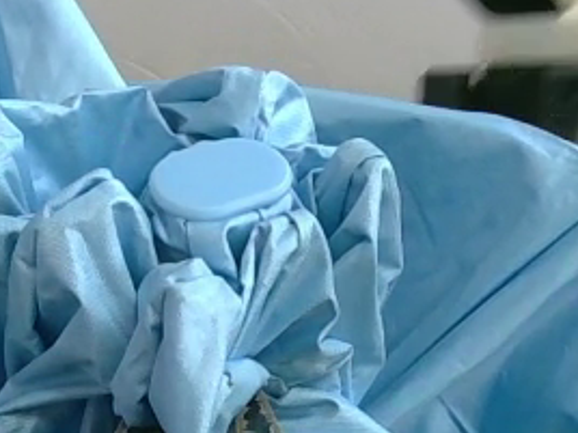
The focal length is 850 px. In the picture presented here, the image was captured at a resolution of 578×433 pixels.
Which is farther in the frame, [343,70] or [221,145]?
[343,70]

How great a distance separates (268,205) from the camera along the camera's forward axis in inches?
5.15

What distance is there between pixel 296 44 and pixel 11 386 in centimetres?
68.2

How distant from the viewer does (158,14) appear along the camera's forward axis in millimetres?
798

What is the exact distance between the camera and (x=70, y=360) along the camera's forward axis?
0.397ft

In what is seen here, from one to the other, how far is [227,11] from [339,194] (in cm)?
66.2

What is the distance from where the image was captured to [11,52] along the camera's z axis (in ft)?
0.717

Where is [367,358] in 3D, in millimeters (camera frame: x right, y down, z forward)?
(14, 26, 152)

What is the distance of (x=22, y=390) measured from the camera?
124 mm

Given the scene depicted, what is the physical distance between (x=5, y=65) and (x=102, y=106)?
3.08 inches

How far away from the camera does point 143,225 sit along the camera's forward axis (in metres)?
0.128

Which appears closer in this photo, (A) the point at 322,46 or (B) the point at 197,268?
(B) the point at 197,268

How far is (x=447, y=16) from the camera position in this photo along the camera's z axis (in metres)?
0.744

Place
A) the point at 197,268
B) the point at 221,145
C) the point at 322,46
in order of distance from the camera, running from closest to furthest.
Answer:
1. the point at 197,268
2. the point at 221,145
3. the point at 322,46

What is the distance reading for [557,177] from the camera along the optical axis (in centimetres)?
19.5

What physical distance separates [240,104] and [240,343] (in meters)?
0.047

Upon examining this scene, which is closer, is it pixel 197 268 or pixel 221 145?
pixel 197 268

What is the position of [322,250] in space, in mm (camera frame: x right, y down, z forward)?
(5, 6, 134)

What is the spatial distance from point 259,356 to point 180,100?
51 mm

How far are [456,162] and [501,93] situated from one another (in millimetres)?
136

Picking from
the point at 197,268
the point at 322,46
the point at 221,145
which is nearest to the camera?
the point at 197,268

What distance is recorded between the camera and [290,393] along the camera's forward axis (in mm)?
133

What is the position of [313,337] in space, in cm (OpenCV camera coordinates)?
(0.4, 2.0, 13.6)
